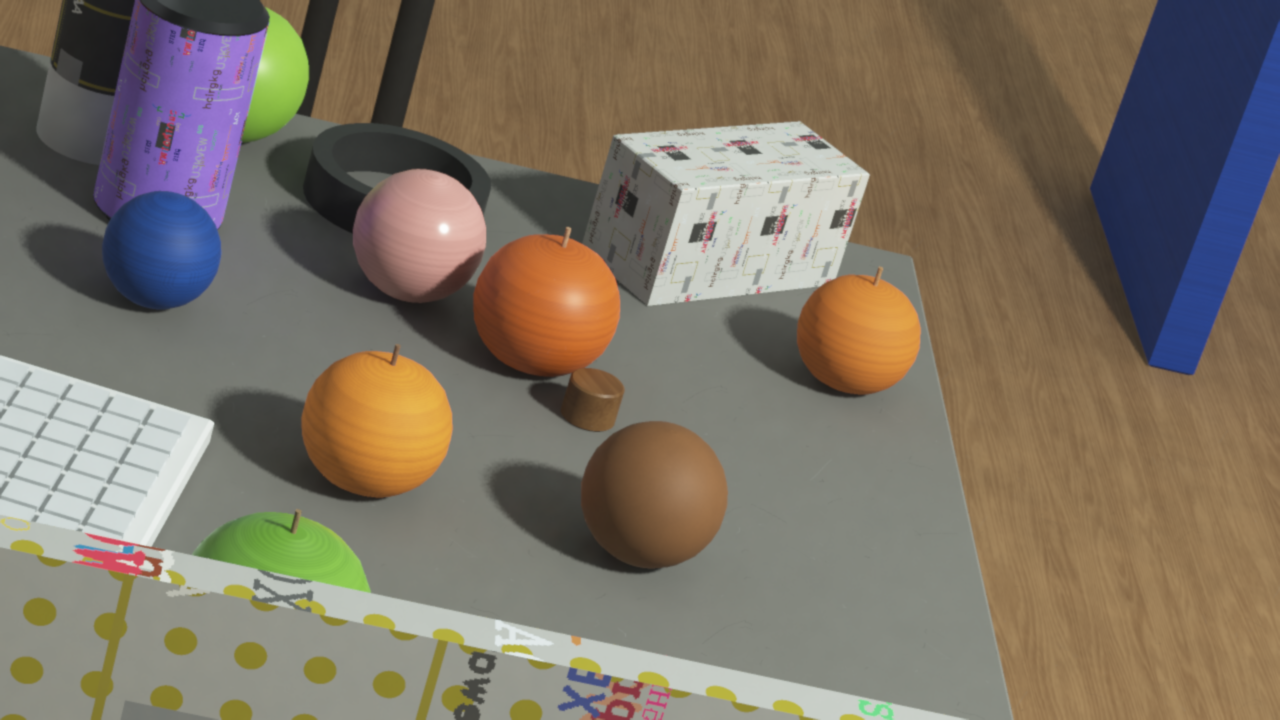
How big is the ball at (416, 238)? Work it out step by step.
Physical span ≈ 6.6 cm
Endpoints: (372, 282), (466, 189)
Span in the image = √((466 - 372)² + (282 - 189)²) = 132 px
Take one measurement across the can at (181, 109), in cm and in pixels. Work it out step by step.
Physical span ≈ 6.5 cm
Endpoints: (115, 95), (245, 123)
Span in the image = √((245 - 115)² + (123 - 95)²) = 133 px
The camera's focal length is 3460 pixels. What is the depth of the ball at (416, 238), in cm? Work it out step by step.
Depth = focal length × physical span / span in the image = 3460 × 6.6 / 132 = 173.0 cm
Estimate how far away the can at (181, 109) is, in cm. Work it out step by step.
Depth = focal length × physical span / span in the image = 3460 × 6.5 / 133 = 169.1 cm
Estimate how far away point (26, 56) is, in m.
1.876
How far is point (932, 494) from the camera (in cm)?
171.1
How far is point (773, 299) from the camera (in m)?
1.858
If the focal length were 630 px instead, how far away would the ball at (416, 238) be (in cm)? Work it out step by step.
Depth = focal length × physical span / span in the image = 630 × 6.6 / 132 = 31.5 cm
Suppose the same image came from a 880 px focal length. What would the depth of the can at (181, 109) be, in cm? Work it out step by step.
Depth = focal length × physical span / span in the image = 880 × 6.5 / 133 = 43.0 cm
